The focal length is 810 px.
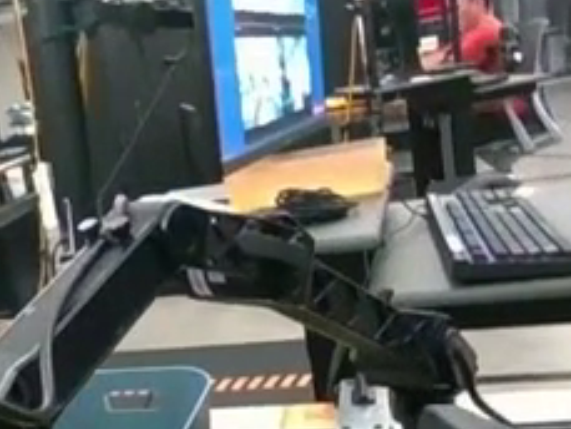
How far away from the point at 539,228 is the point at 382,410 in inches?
18.69

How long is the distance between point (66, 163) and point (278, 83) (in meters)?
0.377

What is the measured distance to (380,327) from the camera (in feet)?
2.094

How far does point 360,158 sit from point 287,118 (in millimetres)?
162

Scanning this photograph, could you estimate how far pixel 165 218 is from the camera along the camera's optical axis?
43.9 cm

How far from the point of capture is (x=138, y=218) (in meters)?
0.447

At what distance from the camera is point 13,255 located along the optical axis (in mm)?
4543

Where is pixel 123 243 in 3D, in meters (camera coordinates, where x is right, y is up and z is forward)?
(-0.087, -0.015, 0.430)

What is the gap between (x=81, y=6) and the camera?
1174mm

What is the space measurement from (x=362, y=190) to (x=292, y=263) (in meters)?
0.803

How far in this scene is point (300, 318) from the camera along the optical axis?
1.842 feet

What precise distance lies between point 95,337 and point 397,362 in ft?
1.143

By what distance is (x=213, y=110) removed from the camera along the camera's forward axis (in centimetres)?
109.7

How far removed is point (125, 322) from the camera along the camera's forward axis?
0.412 m

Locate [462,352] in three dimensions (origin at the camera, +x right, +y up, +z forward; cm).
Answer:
(14.3, -11.7, 71.6)

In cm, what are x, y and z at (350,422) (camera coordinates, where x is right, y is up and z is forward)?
(6.2, -20.7, 81.7)

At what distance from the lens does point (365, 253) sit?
110.0cm
